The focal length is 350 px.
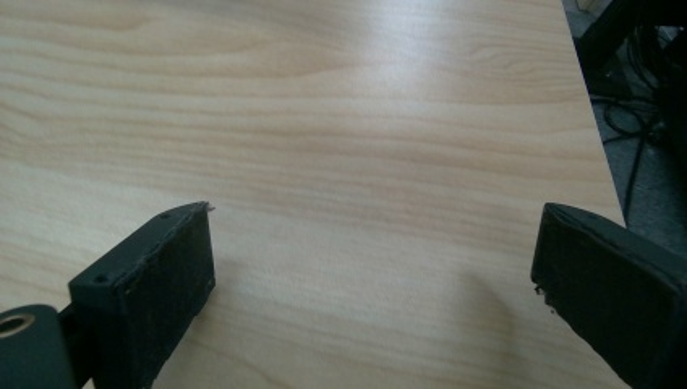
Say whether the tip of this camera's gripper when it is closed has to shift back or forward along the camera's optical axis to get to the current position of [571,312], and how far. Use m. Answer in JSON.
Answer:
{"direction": "back", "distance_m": 0.034}

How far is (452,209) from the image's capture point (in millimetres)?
121

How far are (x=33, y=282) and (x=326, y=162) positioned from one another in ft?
0.305

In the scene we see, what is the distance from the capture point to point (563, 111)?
0.150m

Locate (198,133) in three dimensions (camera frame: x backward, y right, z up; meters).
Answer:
(-0.129, -0.053, 0.022)

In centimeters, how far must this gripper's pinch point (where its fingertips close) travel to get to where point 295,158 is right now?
3.5

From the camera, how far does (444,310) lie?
0.337ft

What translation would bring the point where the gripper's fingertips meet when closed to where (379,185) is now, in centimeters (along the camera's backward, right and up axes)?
(-1.1, 0.4, 1.0)

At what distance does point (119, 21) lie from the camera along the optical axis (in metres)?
0.158

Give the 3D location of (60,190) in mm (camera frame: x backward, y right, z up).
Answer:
(-113, -91, 1)

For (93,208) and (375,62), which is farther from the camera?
(375,62)

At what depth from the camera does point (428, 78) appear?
15.4 centimetres

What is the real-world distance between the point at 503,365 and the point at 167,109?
14.2 cm

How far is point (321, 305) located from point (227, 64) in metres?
0.109

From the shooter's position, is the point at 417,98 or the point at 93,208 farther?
the point at 417,98

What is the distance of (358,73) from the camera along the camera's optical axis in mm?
153

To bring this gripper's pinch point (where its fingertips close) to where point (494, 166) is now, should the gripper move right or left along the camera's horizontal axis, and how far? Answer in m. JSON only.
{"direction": "right", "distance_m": 0.048}

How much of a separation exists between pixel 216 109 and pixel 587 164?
0.146 meters

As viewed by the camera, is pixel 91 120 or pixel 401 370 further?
pixel 91 120

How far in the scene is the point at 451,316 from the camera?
0.335 ft

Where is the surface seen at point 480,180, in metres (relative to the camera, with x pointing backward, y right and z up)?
(-0.128, 0.050, 0.005)

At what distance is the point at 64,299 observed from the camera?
96 millimetres

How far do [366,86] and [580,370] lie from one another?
121 millimetres

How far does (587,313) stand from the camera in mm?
74

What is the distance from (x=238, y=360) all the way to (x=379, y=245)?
5.2 centimetres
